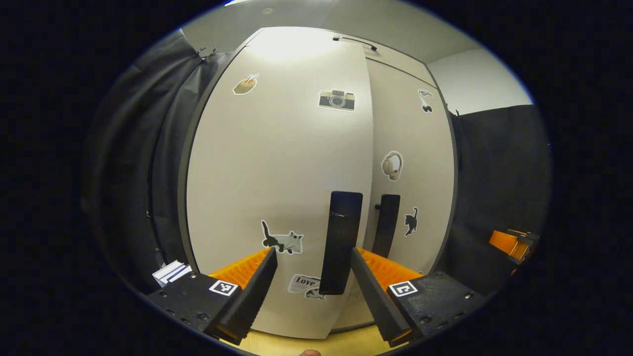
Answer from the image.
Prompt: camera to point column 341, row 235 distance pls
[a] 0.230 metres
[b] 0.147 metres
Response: [b]

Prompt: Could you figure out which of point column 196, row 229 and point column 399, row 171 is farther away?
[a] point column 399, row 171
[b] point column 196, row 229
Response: [a]

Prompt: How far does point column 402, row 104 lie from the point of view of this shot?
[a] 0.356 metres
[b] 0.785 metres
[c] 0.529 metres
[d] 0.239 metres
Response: [d]

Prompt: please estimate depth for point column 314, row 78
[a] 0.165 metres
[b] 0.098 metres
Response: [a]

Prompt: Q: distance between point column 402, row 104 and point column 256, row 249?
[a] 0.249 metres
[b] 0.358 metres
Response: [b]

